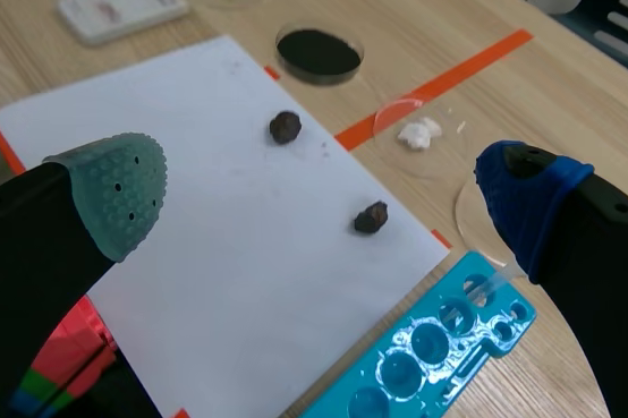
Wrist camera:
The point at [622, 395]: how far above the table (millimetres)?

roughly 225mm

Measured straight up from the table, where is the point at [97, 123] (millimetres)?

roughly 0mm

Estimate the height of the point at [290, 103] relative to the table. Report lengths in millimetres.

roughly 0mm

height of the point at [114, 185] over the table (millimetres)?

roughly 205mm

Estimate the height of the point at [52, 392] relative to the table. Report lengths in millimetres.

roughly 15mm

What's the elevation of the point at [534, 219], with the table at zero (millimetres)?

roughly 226mm

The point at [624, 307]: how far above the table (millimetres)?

roughly 235mm

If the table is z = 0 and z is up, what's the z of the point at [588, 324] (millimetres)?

roughly 224mm

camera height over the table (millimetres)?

roughly 298mm

